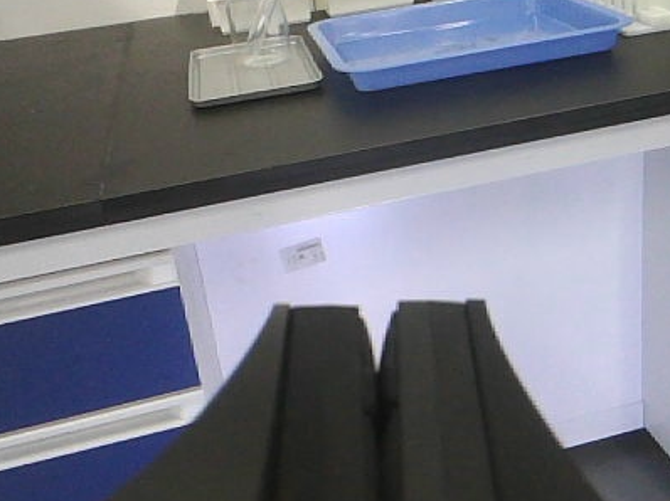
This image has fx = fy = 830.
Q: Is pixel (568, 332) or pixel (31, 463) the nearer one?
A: pixel (31, 463)
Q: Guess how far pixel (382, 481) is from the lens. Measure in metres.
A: 0.088
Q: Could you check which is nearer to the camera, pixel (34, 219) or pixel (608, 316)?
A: pixel (34, 219)
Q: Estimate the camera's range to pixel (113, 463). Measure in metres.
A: 0.811
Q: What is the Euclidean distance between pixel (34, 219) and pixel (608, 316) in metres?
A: 0.929
